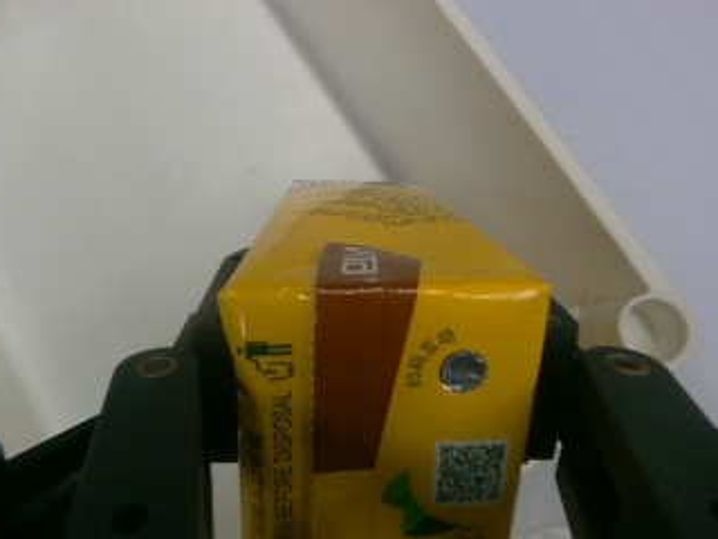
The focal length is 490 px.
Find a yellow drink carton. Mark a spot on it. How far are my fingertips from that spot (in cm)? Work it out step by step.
Where the fingertips would meet: at (374, 297), depth ~ 11.2 cm
Yellow drink carton: at (382, 371), depth ~ 6.9 cm
Ahead = object depth - fingertip depth = 6.9 - 11.2 = -4.3 cm
Right of the fingertips ~ -0.2 cm
Down from the fingertips ~ 0.8 cm
Straight-line distance = sqrt(ahead**2 + right**2 + down**2) = sqrt((-4.3)**2 + (-0.2)**2 + 0.8**2) = 4.4 cm
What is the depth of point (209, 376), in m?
0.08
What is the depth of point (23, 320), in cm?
19.8
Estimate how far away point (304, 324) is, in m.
0.07
